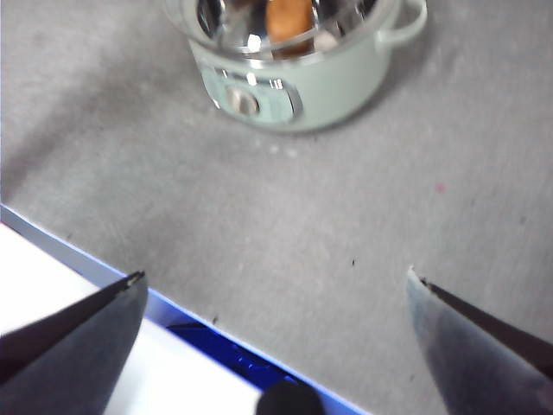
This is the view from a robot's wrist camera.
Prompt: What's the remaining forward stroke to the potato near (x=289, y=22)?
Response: 37.4 centimeters forward.

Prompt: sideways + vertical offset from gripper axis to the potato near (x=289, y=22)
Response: 0.8 centimeters right, then 10.7 centimeters up.

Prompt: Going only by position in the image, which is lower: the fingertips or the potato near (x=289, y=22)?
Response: The fingertips.

